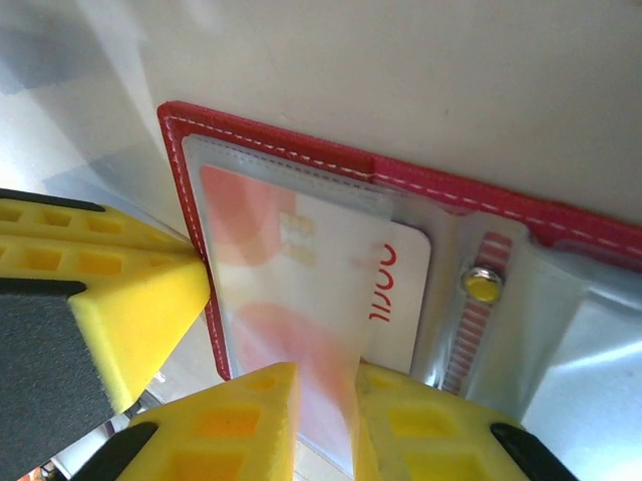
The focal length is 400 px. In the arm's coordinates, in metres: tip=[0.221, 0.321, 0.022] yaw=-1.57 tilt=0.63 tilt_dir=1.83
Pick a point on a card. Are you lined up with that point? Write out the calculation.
Card: at (301, 271)
Going straight down, the gripper lands at: (342, 359)
Offset right in the picture ≈ -0.012 m
Offset up in the picture ≈ 0.023 m
Picture right, in the arm's axes = (cos(yaw), sin(yaw)) = (cos(-1.57), sin(-1.57)) = (0.001, -1.000)
Picture up, in the arm's axes = (-sin(yaw), cos(yaw)) = (1.000, 0.001)
Move = offset right · picture right + offset up · picture up = -0.012 · (0.001, -1.000) + 0.023 · (1.000, 0.001) = (0.023, 0.012) m
Target = tip + move = (0.221, 0.321) + (0.023, 0.012) = (0.244, 0.333) m
Length of the move = √(0.023² + 0.012²) = 0.026 m
Lined up (within 0.02 m)? 0.026 ≥ 0.02, so no
